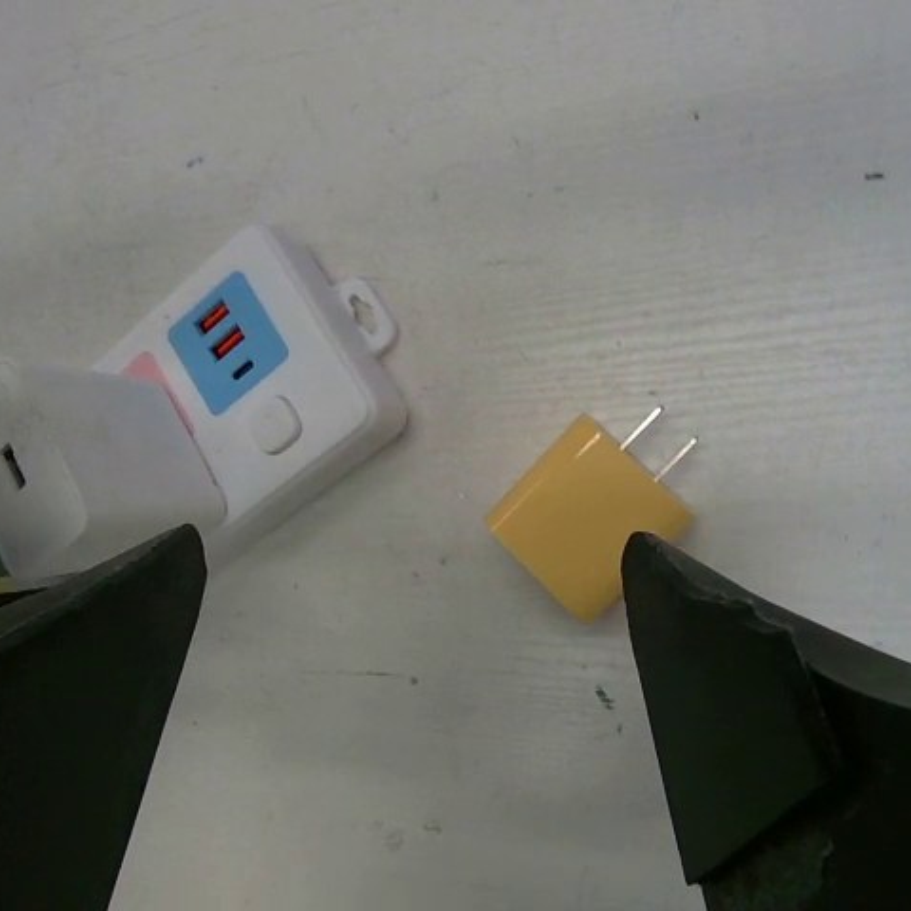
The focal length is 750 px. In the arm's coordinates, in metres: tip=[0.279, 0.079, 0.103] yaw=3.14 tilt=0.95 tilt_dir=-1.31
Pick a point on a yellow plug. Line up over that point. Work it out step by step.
Yellow plug: at (593, 519)
Spot straight below the gripper: (496, 530)
Gap right in the picture ≈ 0.027 m
Gap up in the picture ≈ 0.004 m
Picture right, in the arm's axes = (cos(yaw), sin(yaw)) = (cos(3.14), sin(3.14)) = (-1.000, 0.002)
Picture up, in the arm's axes = (-sin(yaw), cos(yaw)) = (-0.002, -1.000)
Move = gap right × picture right + gap up × picture up = 0.027 × (-1.000, 0.002) + 0.004 × (-0.002, -1.000) = (-0.027, -0.004) m
Goal = tip + move = (0.279, 0.079) + (-0.027, -0.004) = (0.252, 0.075) m
Length of the move = √((-0.027)² + (-0.004)²) = 0.027 m
Lined up to begin with (within 0.02 m)? 0.027 ≥ 0.02, so no
